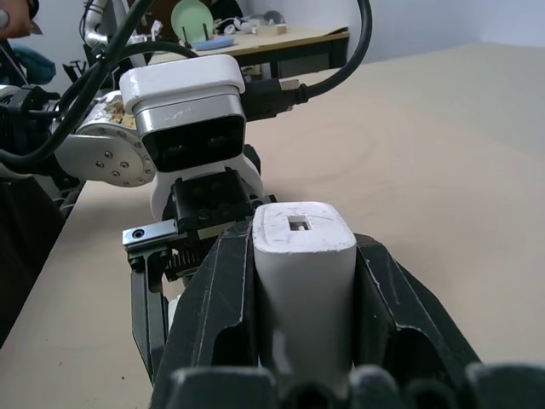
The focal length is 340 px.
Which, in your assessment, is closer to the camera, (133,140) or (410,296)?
(410,296)

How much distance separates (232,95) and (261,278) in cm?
8.6

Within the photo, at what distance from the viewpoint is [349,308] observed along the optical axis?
7.3cm

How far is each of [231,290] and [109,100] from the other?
0.224m

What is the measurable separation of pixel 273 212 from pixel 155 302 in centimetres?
7.4

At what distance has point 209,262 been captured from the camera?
0.073 meters

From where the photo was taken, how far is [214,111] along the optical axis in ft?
0.427

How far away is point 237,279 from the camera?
0.219ft

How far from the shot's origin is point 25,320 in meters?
0.223

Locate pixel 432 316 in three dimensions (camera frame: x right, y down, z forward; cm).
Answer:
(3.0, 2.1, 6.1)

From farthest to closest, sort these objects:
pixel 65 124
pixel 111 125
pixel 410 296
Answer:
pixel 111 125 > pixel 65 124 > pixel 410 296

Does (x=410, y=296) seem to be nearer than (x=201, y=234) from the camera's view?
Yes

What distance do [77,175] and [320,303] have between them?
23.8cm

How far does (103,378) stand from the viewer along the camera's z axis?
17.8cm

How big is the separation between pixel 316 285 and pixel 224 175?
0.379 feet

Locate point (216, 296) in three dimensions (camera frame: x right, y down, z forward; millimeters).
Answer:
(-10, 17, 63)

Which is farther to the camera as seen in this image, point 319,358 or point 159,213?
point 159,213

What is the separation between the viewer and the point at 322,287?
0.069 metres

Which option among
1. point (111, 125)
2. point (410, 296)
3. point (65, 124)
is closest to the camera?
point (410, 296)

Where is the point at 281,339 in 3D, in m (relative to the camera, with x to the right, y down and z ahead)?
(0.003, 0.030, 0.074)

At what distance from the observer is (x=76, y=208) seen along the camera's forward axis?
0.355m

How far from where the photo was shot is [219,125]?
13.7cm
